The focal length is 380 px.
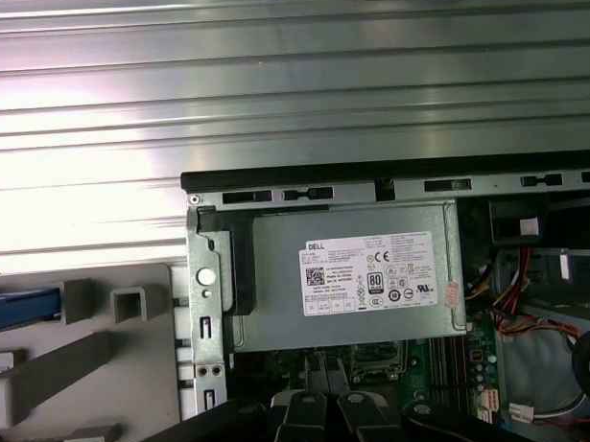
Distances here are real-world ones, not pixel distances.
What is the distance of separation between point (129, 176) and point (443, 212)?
299mm

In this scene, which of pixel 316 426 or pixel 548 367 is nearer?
pixel 316 426

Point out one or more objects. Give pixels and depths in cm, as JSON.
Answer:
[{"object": "grey holder", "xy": [115, 362], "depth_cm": 36.1}, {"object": "blue rail", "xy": [24, 308], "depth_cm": 28.5}]

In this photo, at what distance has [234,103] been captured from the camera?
385 mm

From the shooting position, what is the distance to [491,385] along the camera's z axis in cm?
34.9

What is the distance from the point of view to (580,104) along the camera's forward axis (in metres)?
0.393

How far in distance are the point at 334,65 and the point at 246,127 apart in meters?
0.111

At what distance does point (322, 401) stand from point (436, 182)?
14.5 centimetres

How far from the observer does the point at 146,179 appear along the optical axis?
1.239 feet

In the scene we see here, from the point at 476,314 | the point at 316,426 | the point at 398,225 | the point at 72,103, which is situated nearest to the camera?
the point at 316,426

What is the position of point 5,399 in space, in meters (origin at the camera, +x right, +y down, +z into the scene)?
(-0.171, 0.105, 0.220)

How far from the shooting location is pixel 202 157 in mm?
380

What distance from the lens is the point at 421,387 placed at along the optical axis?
1.147ft

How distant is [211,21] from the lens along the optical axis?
391 millimetres

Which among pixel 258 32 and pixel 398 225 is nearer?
pixel 398 225

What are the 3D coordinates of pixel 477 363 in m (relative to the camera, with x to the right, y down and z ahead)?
(0.170, 0.134, 0.348)

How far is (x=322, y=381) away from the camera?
0.439 feet

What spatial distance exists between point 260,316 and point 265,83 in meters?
0.260
